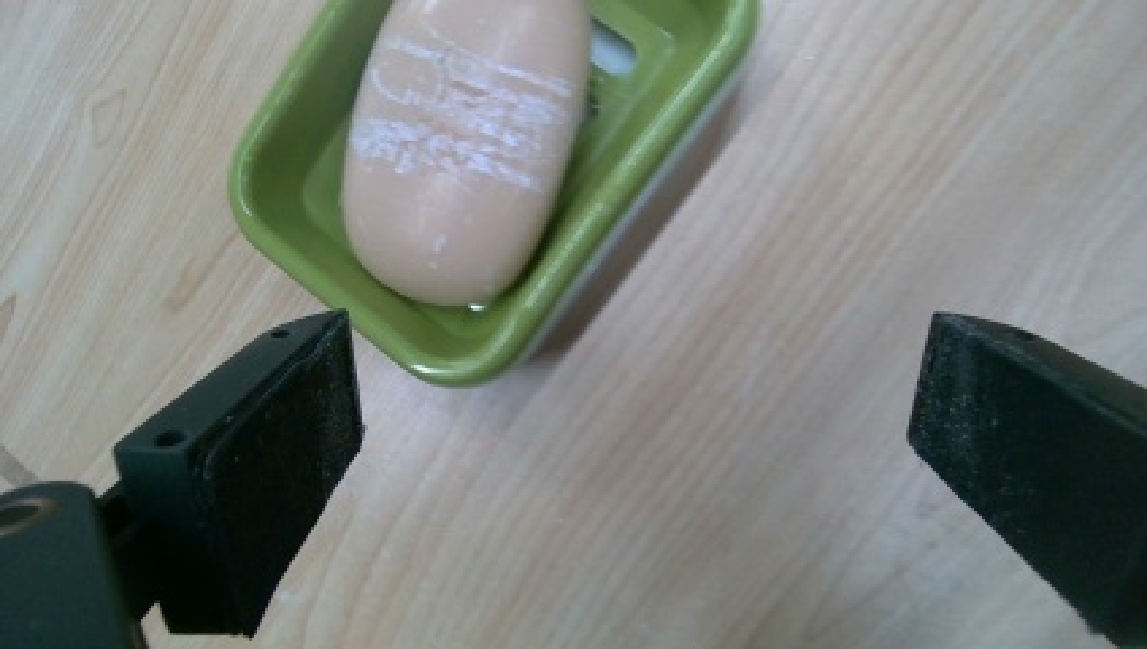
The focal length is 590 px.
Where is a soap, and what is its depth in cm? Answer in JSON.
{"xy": [466, 144], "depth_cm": 14.1}
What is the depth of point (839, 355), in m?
0.164
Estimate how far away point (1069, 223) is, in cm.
15.2
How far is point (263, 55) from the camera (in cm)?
18.7
